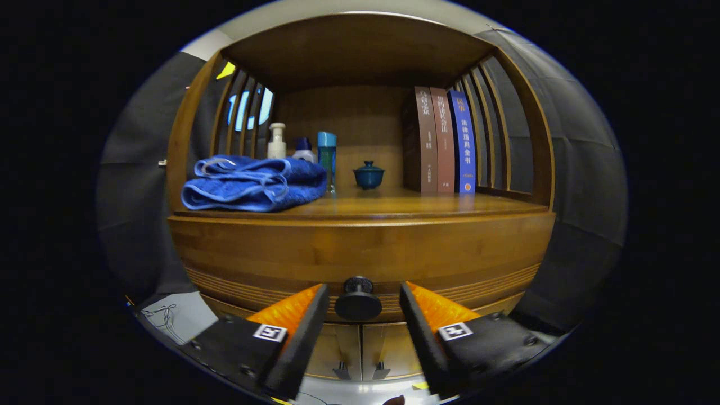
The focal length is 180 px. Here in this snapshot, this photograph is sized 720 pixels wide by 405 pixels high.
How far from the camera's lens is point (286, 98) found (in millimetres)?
427

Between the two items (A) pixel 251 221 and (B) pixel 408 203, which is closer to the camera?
(A) pixel 251 221

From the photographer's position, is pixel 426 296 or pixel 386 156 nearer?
pixel 426 296

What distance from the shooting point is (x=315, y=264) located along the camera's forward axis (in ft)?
0.493

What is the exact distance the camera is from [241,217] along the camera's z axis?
154 millimetres

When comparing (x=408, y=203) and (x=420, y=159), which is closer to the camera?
(x=408, y=203)

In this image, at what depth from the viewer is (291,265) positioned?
0.493ft

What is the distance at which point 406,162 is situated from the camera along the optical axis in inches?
17.38

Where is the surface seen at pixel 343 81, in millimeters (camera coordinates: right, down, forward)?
(-61, -421, 402)

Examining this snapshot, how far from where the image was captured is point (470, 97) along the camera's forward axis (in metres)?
0.302

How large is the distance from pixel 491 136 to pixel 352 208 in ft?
1.079

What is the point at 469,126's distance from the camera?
29.7cm

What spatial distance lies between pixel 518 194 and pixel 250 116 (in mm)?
592

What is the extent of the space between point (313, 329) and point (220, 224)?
0.474 feet

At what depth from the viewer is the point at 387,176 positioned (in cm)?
48.8

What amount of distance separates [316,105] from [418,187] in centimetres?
39.3

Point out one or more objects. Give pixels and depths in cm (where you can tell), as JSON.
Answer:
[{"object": "tabletop", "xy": [394, 205]}, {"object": "folded blue towel", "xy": [253, 182], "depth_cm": 17.0}]

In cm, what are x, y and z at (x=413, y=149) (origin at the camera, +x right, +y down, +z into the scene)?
(10.5, -14.8, 36.7)
